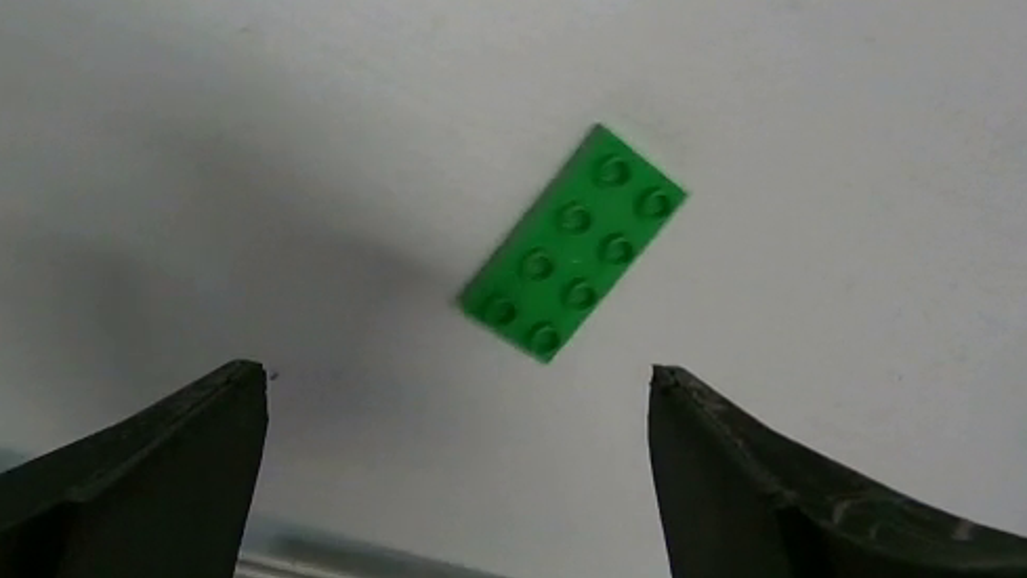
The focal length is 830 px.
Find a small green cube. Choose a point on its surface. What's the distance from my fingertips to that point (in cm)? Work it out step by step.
Where the fingertips would meet: pixel (452, 380), depth ≈ 14.9 cm
Small green cube: pixel (608, 204), depth ≈ 22.4 cm
Ahead = object depth - fingertip depth = 22.4 - 14.9 = 7.5 cm
Right of the fingertips ≈ 3.9 cm
Down from the fingertips ≈ -3.9 cm
Straight-line distance = √(ahead² + right² + down²) = √(7.5² + 3.9² + (-3.9)²) = 9.3 cm
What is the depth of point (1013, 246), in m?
0.267
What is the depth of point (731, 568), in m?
0.097
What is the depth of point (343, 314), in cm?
23.1
